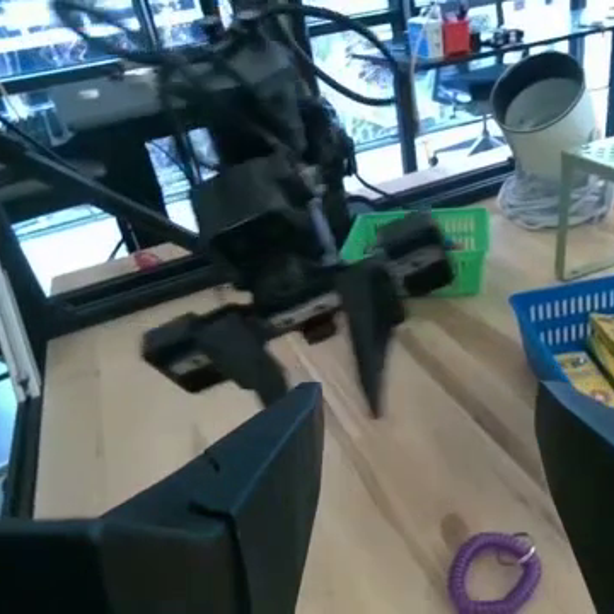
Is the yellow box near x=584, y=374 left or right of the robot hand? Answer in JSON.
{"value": "right"}
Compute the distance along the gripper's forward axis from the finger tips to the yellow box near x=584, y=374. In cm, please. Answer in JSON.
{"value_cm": 28.0}
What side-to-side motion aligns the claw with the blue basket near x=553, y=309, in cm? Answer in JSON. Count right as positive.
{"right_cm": 12.9}
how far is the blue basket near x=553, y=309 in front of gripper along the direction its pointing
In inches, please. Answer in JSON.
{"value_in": 13.5}
